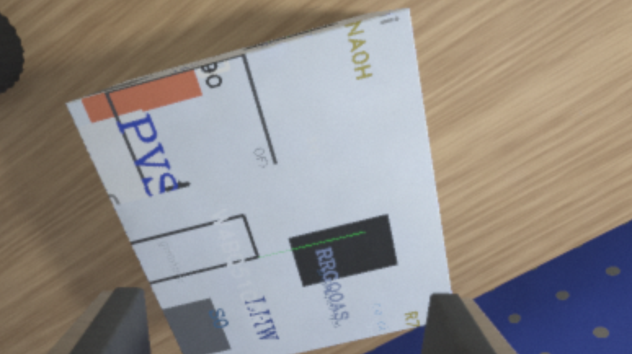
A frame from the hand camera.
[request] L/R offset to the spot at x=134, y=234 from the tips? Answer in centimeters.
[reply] left: 7.8cm
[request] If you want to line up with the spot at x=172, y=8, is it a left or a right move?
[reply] left
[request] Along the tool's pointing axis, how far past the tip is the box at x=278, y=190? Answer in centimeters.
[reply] about 9.7cm
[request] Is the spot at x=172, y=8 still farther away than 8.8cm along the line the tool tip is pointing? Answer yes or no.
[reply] yes
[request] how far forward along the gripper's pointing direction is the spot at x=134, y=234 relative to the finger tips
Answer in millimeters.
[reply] about 96mm
